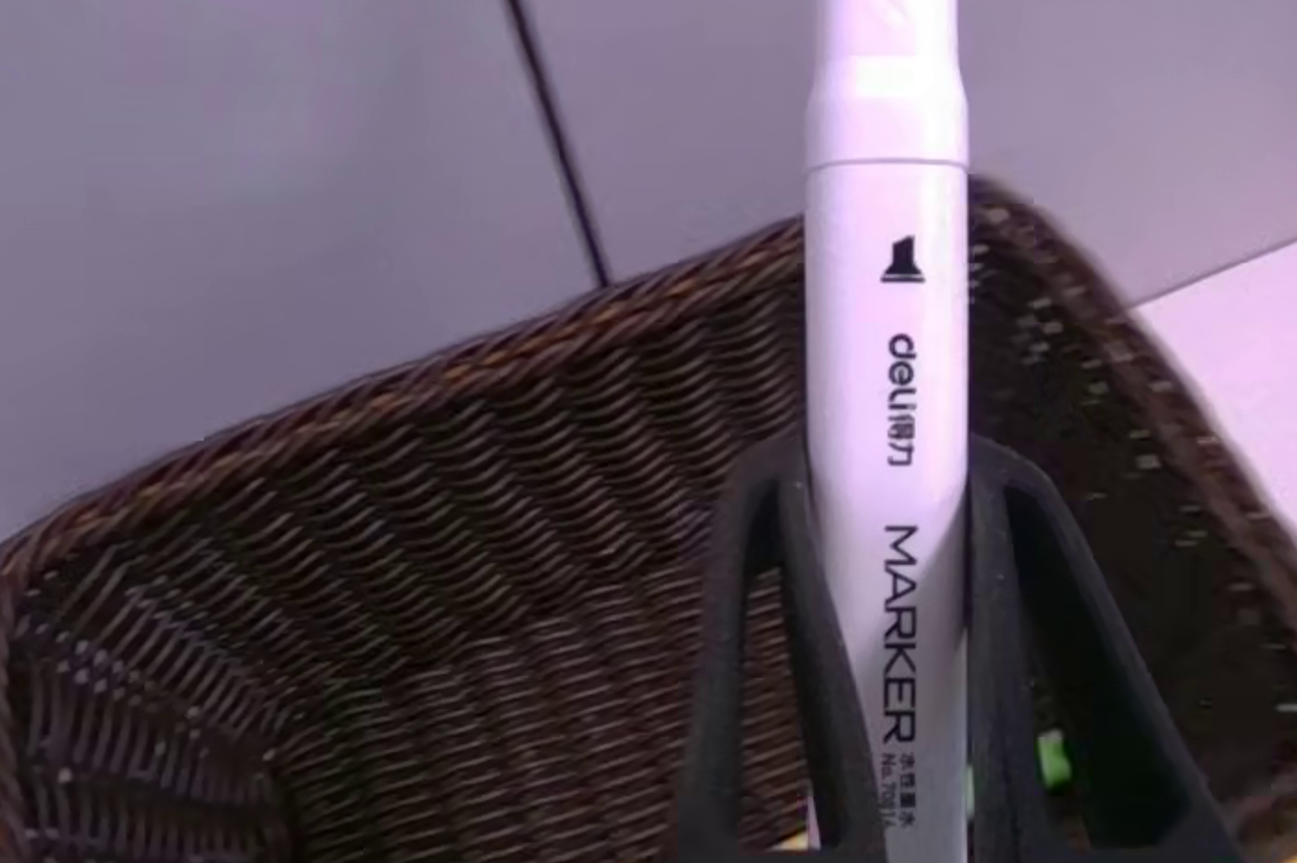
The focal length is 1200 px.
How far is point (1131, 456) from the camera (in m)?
0.306
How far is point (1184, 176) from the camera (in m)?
0.383
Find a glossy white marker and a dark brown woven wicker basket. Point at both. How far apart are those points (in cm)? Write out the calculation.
Glossy white marker: pixel (892, 119), depth ≈ 10.8 cm
Dark brown woven wicker basket: pixel (315, 665), depth ≈ 36.4 cm
Gap in the image plane ≈ 17.5 cm
Depth gap = 36.4 - 10.8 = 25.6 cm
Distance = √(gap in the image plane² + depth gap²) = √(17.5² + 25.6²) = 31.0 cm
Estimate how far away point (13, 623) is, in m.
0.288
